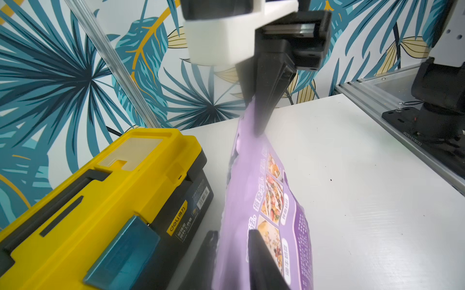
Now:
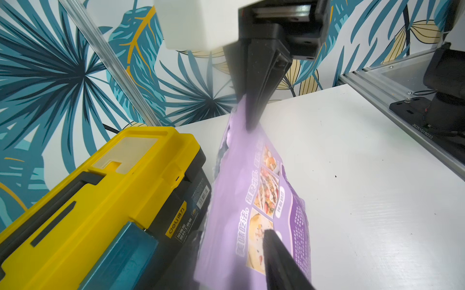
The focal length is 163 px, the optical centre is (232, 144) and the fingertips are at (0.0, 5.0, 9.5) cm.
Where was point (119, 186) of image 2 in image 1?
[125, 182]
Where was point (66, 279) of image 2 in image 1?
[75, 265]
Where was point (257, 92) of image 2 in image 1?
[265, 101]
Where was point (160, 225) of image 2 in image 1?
[163, 222]
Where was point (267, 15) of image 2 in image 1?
[274, 31]
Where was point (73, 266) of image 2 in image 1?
[82, 254]
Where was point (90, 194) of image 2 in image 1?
[97, 189]
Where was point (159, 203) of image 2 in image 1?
[162, 200]
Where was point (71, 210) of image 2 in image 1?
[78, 204]
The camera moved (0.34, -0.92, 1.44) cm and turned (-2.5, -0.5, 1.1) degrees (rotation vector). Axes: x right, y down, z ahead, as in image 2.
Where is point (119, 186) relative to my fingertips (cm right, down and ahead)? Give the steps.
Match in image 1: (125, 182)
Lens distortion: small
With the camera's turn undone = (125, 182) rotated by (2.5, 0.5, -1.1) degrees = (129, 176)
Parallax in x = 129 - 119 = 10 px
Pixels from centre = 129 - 232 = -103 px
Depth = (focal length × move right - pixels from centre × move ahead) / parallax = (163 × 0.34 - (-103) × 1.44) / 10 = (55.42 - (-148.32)) / 10 = 203.74 / 10 = 20.4 cm
Right of the camera ≈ -14.2 cm
Down from the camera ≈ 4.9 cm
Offset = (right, down, depth) - fingertips = (-14.2, 4.9, 20.4) - (0.0, 5.0, 9.5) = (-14.2, -0.1, 10.9) cm
Between the fingers? no
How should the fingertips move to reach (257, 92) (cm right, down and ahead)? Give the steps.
Match in image 1: (265, 101)
Lens distortion: small
With the camera's turn undone = (265, 101) rotated by (2.5, 0.5, -1.1) degrees = (266, 93)
Parallax in x = 266 - 257 = 9 px, too small to triangulate
Depth ≈ 14.6 cm
Right of the camera ≈ 2.3 cm
Down from the camera ≈ -4.3 cm
Offset = (right, down, depth) - fingertips = (2.3, -4.3, 14.6) - (0.0, 5.0, 9.5) = (2.3, -9.3, 5.1) cm
Between the fingers? no
